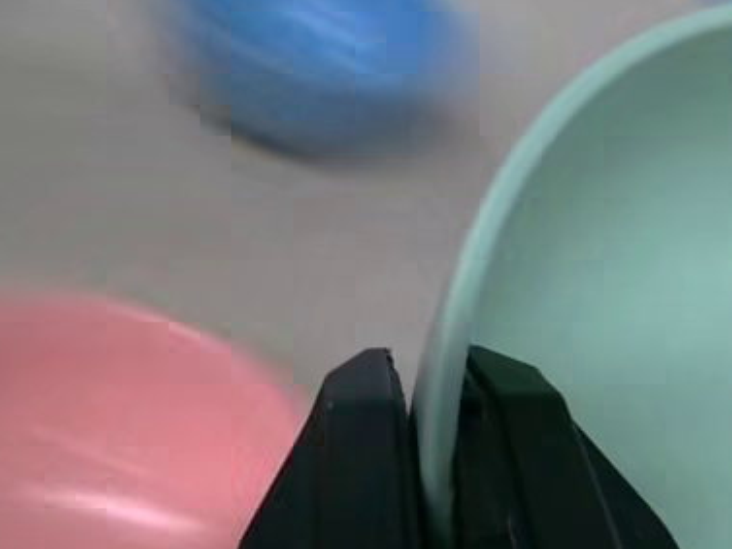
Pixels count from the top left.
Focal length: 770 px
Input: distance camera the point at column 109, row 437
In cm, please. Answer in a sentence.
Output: The depth of the point at column 109, row 437 is 20.8 centimeters.
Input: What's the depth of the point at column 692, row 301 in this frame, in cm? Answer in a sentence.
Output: The z-distance from the camera to the point at column 692, row 301 is 12.8 centimeters.
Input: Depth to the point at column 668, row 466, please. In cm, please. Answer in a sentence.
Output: The camera is separated from the point at column 668, row 466 by 12.6 centimeters.
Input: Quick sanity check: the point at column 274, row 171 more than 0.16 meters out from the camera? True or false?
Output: True
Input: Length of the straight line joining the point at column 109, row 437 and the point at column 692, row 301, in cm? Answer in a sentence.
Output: The point at column 692, row 301 lies at a distance from the point at column 109, row 437 of about 15.4 centimeters.
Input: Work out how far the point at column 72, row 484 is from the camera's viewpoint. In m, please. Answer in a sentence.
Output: From where the picture was taken, the point at column 72, row 484 is about 0.199 meters away.
